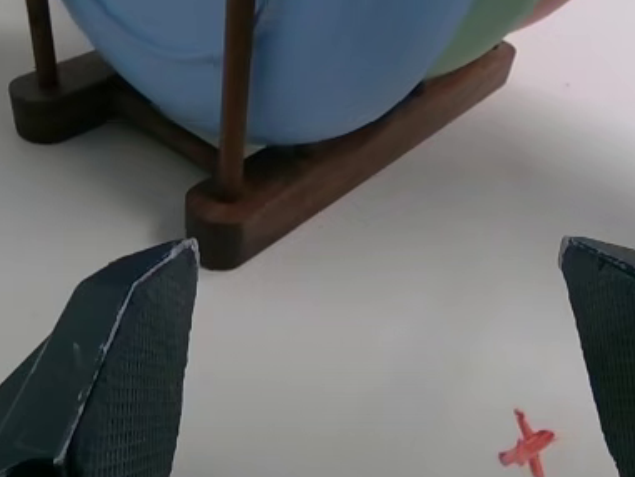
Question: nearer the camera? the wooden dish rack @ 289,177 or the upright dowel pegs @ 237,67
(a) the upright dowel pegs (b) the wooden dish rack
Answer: a

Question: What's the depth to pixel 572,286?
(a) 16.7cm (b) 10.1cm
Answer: b

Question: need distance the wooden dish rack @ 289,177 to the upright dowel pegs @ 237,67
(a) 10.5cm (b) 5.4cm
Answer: b

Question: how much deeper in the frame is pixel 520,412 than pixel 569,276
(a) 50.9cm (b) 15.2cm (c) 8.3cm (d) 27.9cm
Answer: c

